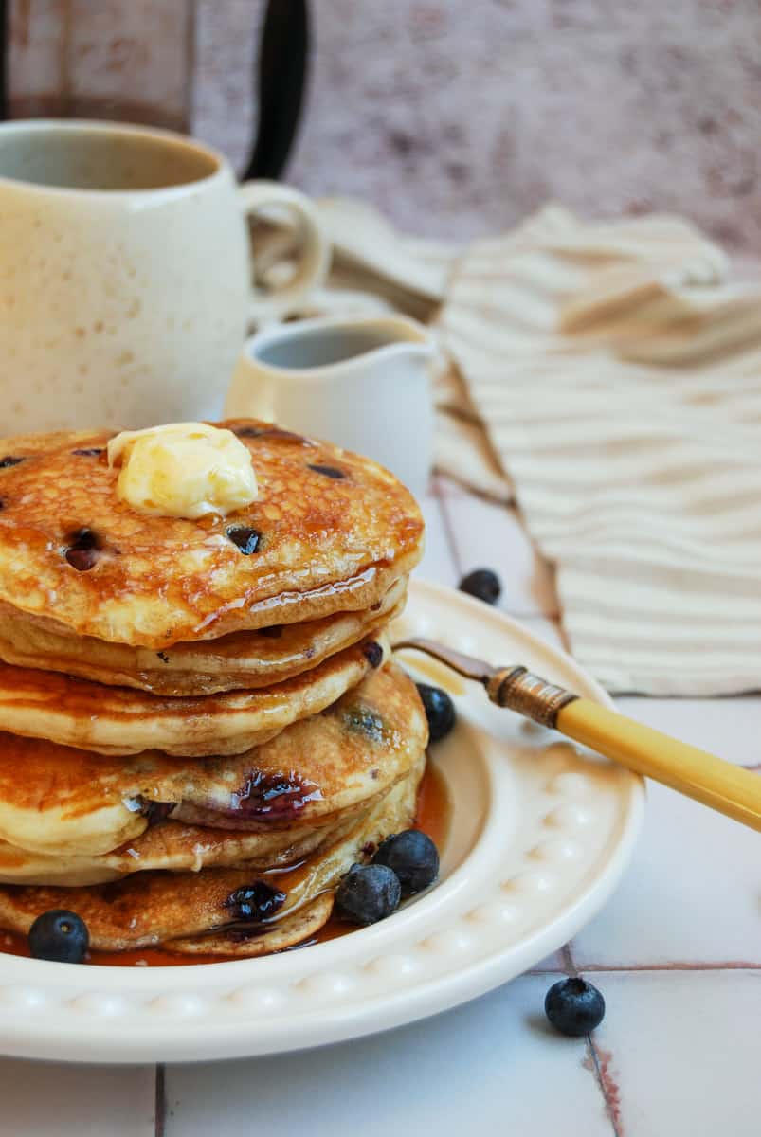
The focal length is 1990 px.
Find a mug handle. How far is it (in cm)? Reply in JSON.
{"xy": [308, 248], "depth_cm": 80.8}
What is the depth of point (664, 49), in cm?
106.4
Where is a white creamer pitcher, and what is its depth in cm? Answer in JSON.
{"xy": [346, 388], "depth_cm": 71.7}
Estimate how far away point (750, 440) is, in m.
0.839
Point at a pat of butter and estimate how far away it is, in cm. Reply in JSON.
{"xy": [183, 470], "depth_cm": 52.2}
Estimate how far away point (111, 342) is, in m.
0.694
